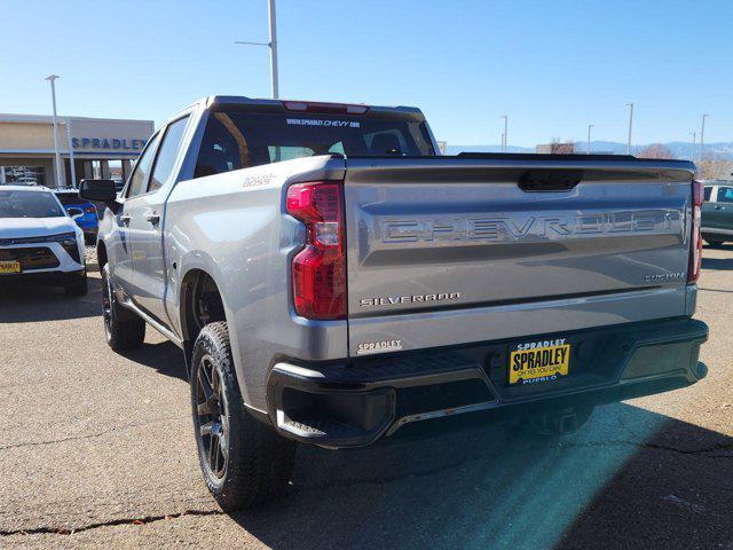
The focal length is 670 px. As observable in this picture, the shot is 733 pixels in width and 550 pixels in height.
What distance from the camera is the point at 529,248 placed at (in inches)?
112

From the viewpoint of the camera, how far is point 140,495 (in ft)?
11.3

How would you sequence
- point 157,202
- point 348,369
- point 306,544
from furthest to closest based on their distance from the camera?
point 157,202, point 306,544, point 348,369

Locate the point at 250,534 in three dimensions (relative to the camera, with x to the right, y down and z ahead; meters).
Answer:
(-0.54, 1.19, 3.06)

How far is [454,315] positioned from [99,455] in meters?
2.49

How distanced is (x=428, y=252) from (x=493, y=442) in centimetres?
196

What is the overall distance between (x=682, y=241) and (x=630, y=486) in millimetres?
1295

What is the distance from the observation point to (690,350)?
10.6ft

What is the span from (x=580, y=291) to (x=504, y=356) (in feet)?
1.67

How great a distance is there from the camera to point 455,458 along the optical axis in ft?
12.8

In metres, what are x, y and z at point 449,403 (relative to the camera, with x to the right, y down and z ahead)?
(0.33, 0.52, 2.68)

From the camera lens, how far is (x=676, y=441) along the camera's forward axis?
4.07m

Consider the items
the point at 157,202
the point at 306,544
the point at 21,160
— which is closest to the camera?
the point at 306,544

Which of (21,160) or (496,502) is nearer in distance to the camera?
(496,502)

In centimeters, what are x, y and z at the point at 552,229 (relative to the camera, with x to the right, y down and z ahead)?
(81, -20, 288)

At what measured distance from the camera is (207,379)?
11.4ft

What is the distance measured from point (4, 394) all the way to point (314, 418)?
3673 millimetres

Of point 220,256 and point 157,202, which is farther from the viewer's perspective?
point 157,202

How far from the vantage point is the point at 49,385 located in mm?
5379

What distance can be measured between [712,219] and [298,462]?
14784 millimetres

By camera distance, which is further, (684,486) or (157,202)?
(157,202)

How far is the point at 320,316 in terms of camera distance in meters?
2.51

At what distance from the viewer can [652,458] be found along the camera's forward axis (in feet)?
12.5
